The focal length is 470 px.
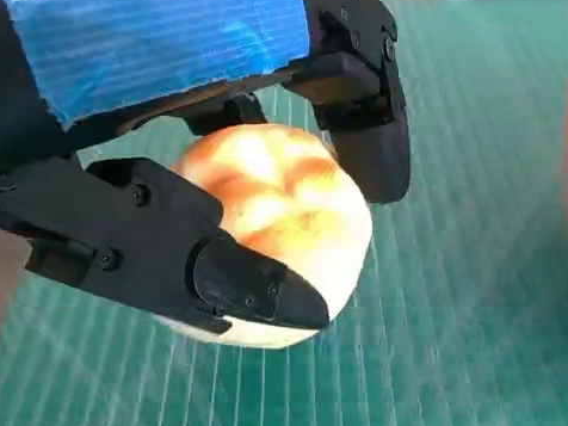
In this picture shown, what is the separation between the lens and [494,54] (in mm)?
295

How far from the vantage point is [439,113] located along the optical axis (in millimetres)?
266

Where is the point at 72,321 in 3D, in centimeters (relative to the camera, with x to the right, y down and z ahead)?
(-9.1, 4.7, 21.1)

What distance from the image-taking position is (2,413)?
0.627ft

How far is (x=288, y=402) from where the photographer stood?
180 millimetres

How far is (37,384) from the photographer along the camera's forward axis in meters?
0.196

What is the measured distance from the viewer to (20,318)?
0.216 metres

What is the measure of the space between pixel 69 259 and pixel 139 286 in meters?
0.012

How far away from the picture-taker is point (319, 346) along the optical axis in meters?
0.192

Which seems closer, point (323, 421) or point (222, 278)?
point (222, 278)

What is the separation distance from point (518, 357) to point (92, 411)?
0.167 m

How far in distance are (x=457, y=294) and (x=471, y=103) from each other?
0.423 ft

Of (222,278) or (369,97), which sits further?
(369,97)

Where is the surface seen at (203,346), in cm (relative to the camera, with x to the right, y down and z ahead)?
(-3.3, 5.5, 19.7)

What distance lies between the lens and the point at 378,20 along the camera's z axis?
143 millimetres

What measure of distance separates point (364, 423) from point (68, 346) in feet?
0.412

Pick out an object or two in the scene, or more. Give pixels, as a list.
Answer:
- bread roll [269,228]

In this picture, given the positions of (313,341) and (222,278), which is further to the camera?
(313,341)
